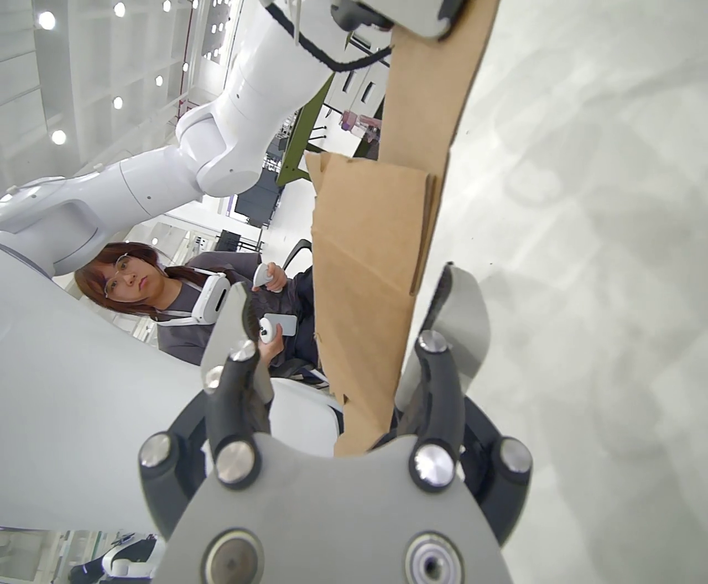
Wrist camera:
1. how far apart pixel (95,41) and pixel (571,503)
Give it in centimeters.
588.1 cm
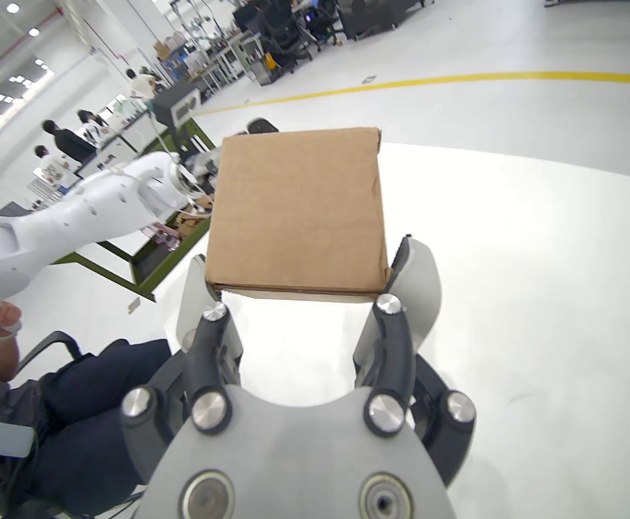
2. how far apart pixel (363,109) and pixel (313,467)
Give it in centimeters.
209.3 cm
